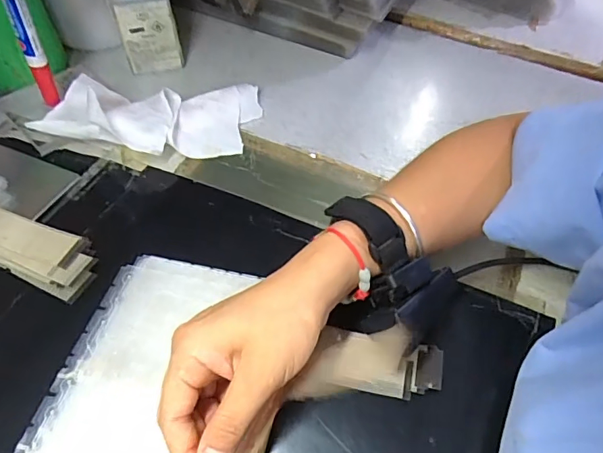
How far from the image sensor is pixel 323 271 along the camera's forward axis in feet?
0.886

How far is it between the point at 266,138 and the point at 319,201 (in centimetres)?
9.7

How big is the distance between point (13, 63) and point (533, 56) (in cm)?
53.7

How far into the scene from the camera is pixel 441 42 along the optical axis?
55.6cm

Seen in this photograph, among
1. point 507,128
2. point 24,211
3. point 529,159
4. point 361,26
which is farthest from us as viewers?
point 361,26

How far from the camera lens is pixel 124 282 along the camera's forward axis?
1.157 feet

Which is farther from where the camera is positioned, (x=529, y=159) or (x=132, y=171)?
(x=132, y=171)

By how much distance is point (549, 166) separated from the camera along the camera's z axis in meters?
0.293

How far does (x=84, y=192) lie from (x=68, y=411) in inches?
7.43

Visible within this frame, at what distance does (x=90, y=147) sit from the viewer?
1.460 feet

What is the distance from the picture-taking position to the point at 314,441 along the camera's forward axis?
0.949 ft

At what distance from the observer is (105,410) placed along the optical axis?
296 millimetres

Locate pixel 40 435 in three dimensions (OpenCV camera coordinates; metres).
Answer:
(-0.152, 0.122, 0.288)

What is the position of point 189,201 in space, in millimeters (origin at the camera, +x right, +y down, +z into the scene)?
(-95, -21, 414)

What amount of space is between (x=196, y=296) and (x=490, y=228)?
0.216 meters

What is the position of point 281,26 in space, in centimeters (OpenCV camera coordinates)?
(-2.0, -22.1, 53.5)

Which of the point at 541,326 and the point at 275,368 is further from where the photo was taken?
the point at 541,326

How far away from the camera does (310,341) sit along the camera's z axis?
0.837ft

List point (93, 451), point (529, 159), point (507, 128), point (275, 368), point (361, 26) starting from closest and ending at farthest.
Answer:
point (275, 368) → point (93, 451) → point (529, 159) → point (507, 128) → point (361, 26)

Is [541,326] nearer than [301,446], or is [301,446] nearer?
[301,446]

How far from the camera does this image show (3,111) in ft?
1.524

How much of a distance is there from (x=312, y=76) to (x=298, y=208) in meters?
0.183

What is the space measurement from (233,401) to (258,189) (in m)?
0.210
